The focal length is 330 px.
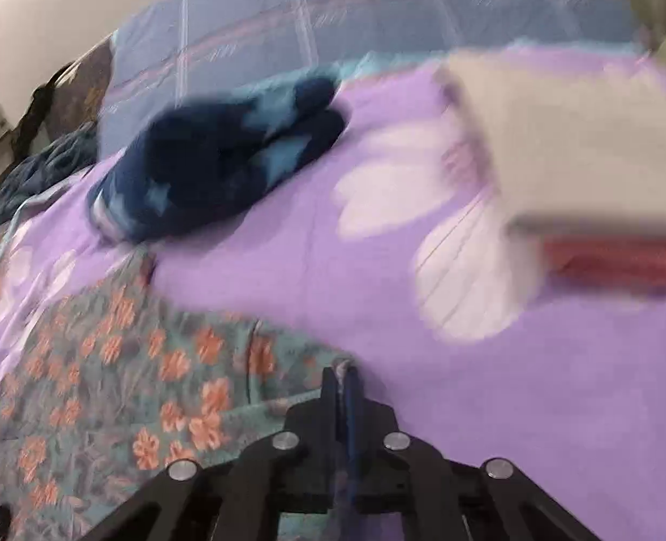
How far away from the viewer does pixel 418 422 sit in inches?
4.07

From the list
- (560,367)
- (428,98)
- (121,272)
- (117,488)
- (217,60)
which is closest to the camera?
(560,367)

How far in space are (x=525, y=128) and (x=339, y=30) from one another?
25.05 inches

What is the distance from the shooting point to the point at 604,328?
0.315 ft

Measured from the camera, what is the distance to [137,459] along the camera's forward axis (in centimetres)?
12.6

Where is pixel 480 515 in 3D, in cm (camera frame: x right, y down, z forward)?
(3.2, 5.3, 5.2)

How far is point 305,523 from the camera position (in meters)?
0.085

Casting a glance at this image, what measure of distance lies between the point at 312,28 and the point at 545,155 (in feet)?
2.233

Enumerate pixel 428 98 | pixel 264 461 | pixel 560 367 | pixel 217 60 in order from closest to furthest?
1. pixel 264 461
2. pixel 560 367
3. pixel 428 98
4. pixel 217 60

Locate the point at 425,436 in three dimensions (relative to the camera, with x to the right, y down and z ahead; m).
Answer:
(0.032, 0.056, 0.099)

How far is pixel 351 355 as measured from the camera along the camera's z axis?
0.125 m

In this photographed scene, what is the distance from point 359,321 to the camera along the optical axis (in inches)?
5.35

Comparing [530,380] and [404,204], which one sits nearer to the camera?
[530,380]

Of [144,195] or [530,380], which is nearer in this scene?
[530,380]

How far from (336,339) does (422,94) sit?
1.019 ft

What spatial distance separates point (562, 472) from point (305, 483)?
85mm

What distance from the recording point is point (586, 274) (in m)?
0.109

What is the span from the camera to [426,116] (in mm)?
276

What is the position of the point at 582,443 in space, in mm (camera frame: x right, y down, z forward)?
(85, 57, 76)

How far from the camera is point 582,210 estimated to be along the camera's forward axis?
0.319ft

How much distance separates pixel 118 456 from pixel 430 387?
0.163 meters

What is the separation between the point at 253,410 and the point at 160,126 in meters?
0.177

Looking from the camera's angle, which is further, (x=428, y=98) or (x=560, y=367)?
(x=428, y=98)
